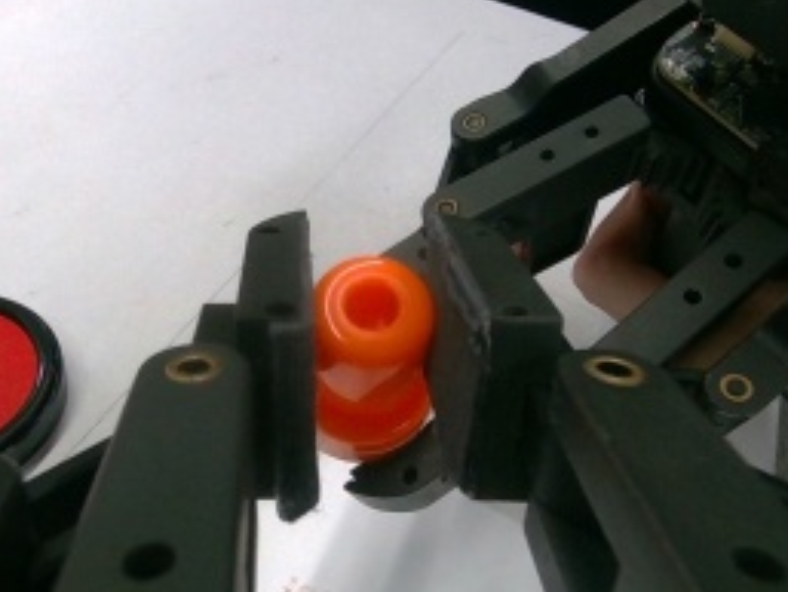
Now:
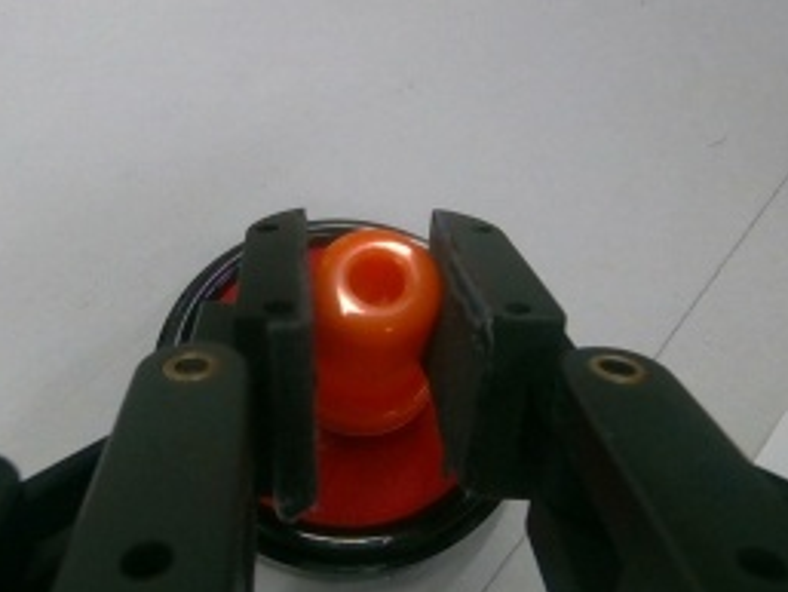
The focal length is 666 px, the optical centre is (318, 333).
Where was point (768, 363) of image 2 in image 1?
hidden
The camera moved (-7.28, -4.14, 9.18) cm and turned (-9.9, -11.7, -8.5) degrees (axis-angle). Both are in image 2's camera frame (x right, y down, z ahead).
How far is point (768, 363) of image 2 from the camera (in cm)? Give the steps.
Same point in image 1: hidden, so can't triangulate
Estimated depth ≈ 13.5 cm
